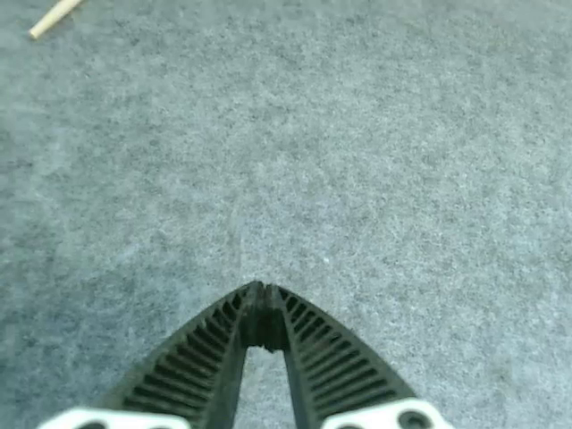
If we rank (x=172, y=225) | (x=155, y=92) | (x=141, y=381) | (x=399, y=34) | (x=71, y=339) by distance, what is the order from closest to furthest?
(x=141, y=381) < (x=71, y=339) < (x=172, y=225) < (x=155, y=92) < (x=399, y=34)

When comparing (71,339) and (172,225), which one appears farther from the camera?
(172,225)

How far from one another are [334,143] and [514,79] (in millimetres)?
148

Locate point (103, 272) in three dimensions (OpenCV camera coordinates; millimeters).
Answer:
(-76, 22, 159)

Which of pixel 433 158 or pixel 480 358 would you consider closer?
pixel 480 358

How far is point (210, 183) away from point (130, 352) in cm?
7.7

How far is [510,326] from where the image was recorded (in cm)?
19.7

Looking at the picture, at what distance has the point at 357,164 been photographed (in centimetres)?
21.0

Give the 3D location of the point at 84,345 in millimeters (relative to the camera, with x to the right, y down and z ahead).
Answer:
(-78, 48, 148)

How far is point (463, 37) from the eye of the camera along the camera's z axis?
10.82 inches

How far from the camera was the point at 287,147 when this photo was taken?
203 mm

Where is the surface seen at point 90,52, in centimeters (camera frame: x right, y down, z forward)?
(-9.9, -7.9, 19.5)

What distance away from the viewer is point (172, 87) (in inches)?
7.83

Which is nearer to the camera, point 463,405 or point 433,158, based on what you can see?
point 463,405

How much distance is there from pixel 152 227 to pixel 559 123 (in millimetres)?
260

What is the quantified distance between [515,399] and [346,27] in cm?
22.1

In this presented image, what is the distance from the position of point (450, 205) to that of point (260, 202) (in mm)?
103

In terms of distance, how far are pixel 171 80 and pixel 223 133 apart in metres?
0.038

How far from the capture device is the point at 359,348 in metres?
0.095

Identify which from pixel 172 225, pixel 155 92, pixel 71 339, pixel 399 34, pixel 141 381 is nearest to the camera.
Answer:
pixel 141 381

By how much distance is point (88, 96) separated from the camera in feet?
0.608

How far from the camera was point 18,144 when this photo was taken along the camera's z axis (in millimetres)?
169

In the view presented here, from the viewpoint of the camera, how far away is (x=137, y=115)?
188 mm
